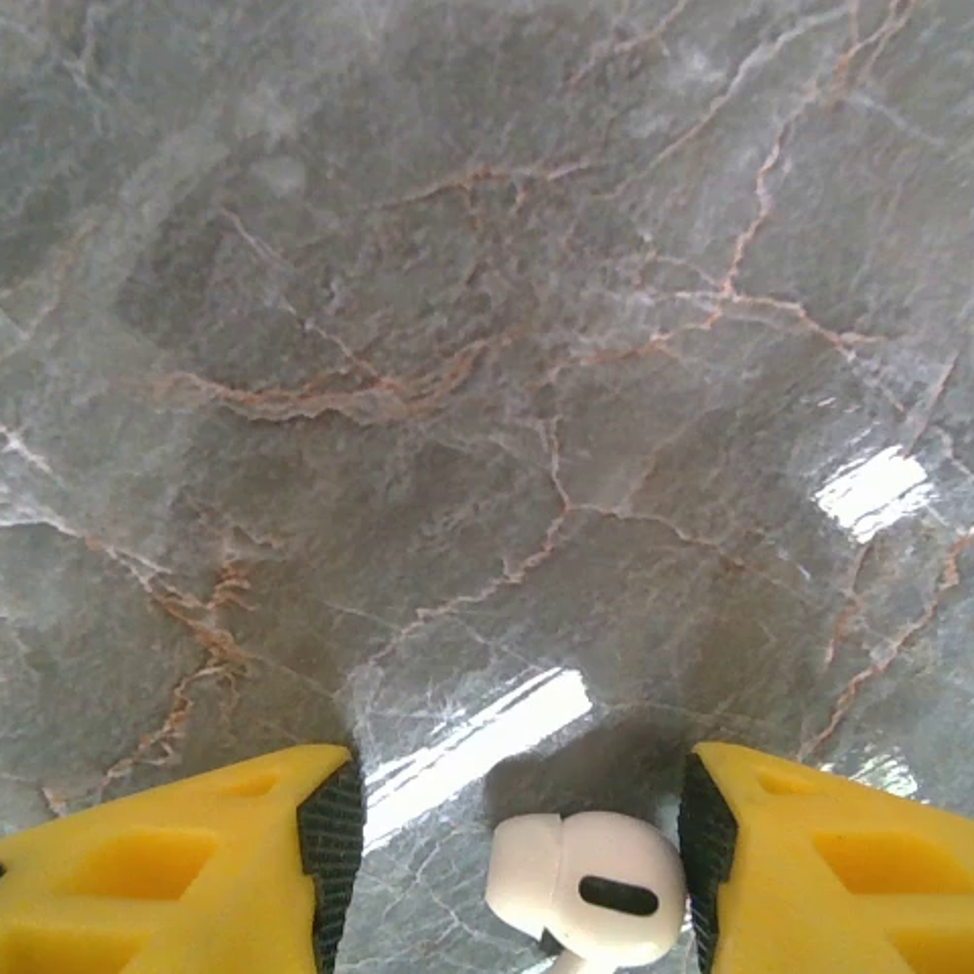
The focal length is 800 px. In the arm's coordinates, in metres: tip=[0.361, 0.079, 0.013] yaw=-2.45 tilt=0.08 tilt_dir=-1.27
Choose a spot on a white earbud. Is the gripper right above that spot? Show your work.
White earbud: at (595, 877)
Where the gripper would land: (518, 778)
Gap right in the image ≈ 0.007 m
Gap up in the image ≈ -0.004 m
Image right, in the arm's axes = (cos(yaw), sin(yaw)) = (cos(-2.45), sin(-2.45)) = (-0.770, -0.638)
Image up, in the arm's axes = (-sin(yaw), cos(yaw)) = (0.638, -0.770)
Move = gap right × image right + gap up × image up = 0.007 × (-0.770, -0.638) + (-0.004) × (0.638, -0.770) = (-0.008, -0.001) m
Target = tip + move = (0.361, 0.079) + (-0.008, -0.001) = (0.353, 0.078) m
Length of the move = √((-0.008)² + (-0.001)²) = 0.008 m
Lined up (within 0.02 m)? 0.008 < 0.02, so yes
